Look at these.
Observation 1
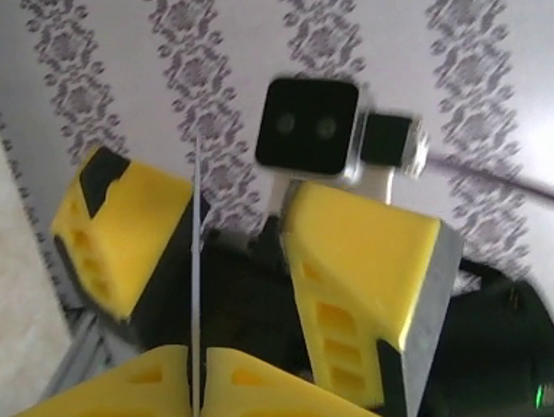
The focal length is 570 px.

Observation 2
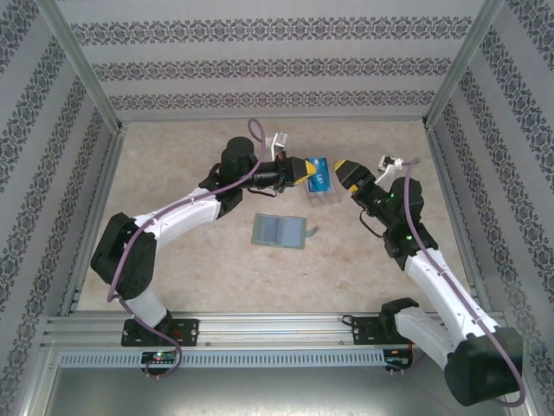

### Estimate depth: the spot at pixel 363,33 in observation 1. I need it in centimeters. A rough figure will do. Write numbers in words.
fifty-seven centimetres

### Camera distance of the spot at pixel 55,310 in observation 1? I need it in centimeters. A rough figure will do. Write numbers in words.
sixty-one centimetres

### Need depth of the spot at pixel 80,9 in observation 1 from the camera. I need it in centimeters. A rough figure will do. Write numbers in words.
fifty-six centimetres

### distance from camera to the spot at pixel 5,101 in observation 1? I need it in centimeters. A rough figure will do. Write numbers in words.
sixty centimetres

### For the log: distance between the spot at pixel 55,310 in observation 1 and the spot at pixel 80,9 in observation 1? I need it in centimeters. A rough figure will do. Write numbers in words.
thirty-three centimetres

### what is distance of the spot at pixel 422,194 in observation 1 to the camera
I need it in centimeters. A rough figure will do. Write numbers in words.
sixty-five centimetres

